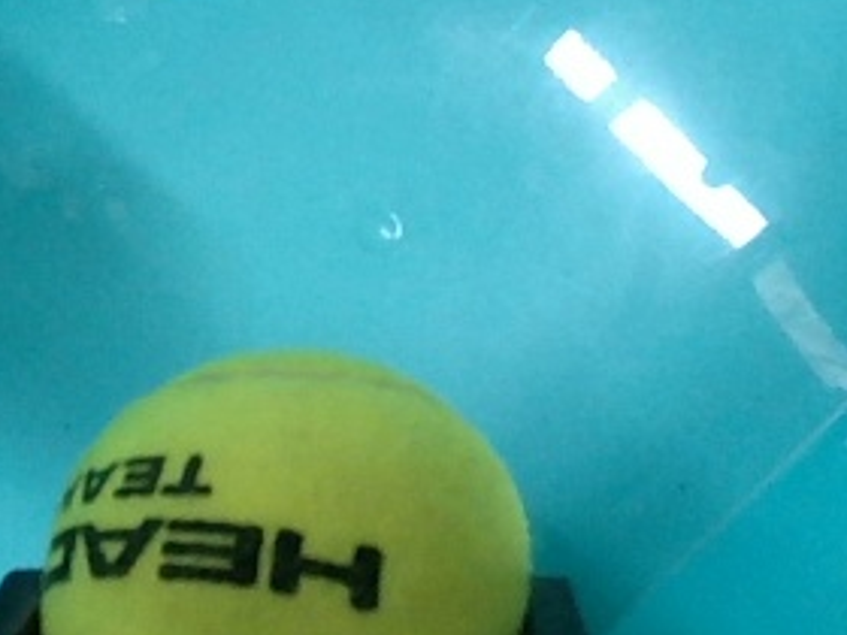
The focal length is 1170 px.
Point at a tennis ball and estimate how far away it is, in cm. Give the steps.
Pixel: (288, 563)
Edges: (43, 622), (521, 622)
Apparent size = 521 - 43 = 478 px
Actual size ≈ 5.5 cm
Distance = focal length · actual size / apparent size = 1170 · 5.5 / 478 = 13.5 cm
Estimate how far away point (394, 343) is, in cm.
24.9
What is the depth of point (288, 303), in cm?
24.3
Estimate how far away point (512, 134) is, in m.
0.24
